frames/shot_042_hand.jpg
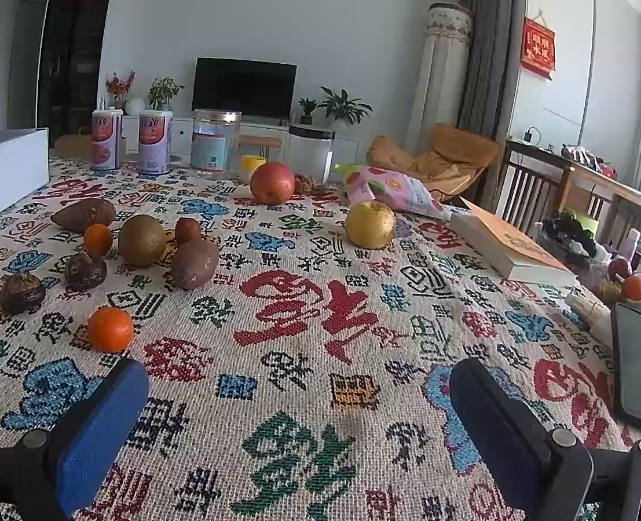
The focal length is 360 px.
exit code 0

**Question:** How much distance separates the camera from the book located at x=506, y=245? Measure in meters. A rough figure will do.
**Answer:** 0.5 meters.

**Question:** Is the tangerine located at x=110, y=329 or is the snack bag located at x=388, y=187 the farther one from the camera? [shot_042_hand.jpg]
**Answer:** The snack bag.

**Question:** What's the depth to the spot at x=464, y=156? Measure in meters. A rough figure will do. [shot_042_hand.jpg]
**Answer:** 2.2 meters.

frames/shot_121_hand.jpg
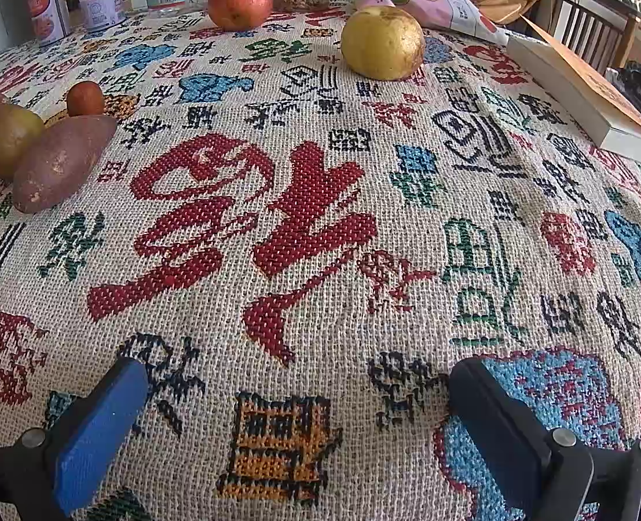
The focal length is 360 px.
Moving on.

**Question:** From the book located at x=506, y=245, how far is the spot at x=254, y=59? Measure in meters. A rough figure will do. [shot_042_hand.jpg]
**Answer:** 2.9 meters.

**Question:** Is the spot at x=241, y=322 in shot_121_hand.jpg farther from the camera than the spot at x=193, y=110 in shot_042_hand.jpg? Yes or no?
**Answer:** No.

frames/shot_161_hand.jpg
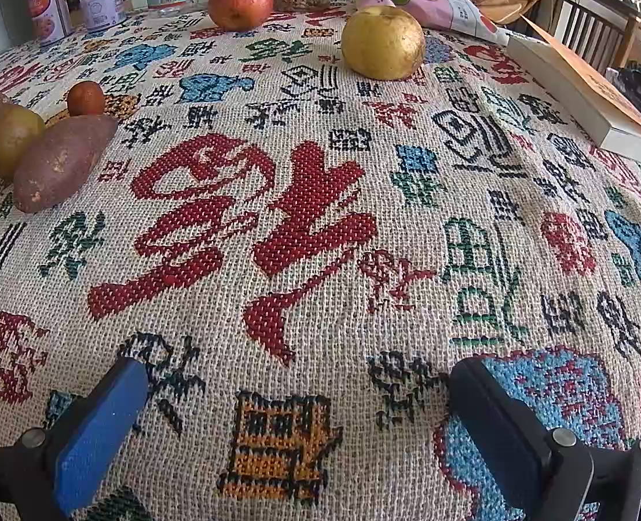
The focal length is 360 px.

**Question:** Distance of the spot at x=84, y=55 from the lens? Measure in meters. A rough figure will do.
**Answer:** 0.3 meters.

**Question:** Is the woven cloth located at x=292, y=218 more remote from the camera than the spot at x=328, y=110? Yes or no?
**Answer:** No.

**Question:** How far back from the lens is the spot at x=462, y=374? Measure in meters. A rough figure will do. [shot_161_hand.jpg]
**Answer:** 0.1 meters.

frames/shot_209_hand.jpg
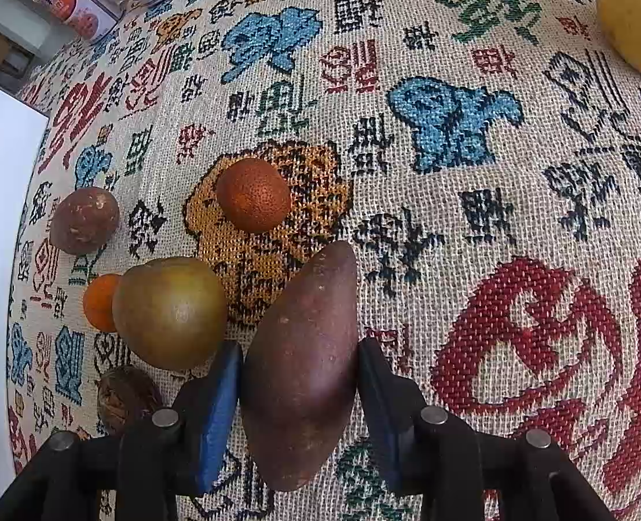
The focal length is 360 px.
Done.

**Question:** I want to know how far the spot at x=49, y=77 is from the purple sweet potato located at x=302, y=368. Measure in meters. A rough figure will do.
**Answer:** 0.6 meters.

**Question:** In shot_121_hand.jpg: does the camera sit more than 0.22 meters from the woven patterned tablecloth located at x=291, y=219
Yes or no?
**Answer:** No.

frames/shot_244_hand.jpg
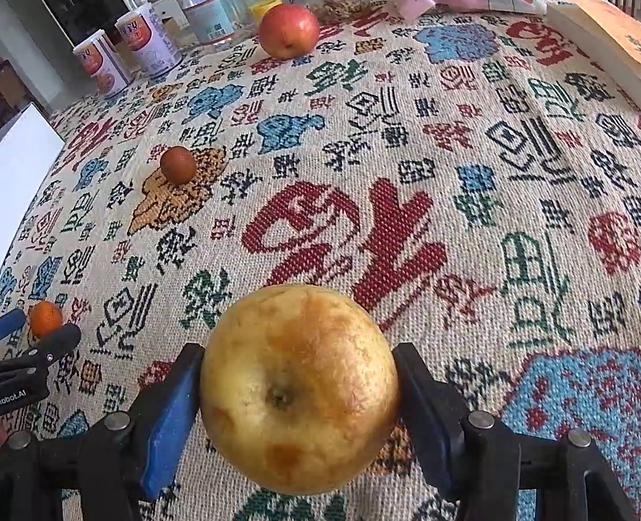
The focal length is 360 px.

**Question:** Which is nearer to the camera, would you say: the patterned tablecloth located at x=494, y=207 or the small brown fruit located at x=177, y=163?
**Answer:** The patterned tablecloth.

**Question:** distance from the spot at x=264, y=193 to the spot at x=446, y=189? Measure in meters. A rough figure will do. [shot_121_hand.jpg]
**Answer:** 0.1 meters.

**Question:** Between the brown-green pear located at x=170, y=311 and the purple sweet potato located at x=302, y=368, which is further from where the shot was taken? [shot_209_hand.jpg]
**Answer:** The brown-green pear.

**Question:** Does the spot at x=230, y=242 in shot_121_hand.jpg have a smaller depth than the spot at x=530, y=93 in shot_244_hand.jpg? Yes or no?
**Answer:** Yes.

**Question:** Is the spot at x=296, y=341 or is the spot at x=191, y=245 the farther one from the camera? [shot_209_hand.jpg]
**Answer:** The spot at x=191, y=245.

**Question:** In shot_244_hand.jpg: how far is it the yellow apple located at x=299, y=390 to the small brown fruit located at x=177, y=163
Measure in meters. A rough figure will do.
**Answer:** 0.2 meters.

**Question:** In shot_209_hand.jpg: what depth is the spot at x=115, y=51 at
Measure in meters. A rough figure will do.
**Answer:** 0.3 meters.

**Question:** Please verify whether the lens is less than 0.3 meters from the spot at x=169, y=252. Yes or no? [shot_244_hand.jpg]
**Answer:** Yes.

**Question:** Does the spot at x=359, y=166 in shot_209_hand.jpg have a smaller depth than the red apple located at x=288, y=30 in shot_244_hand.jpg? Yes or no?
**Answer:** Yes.

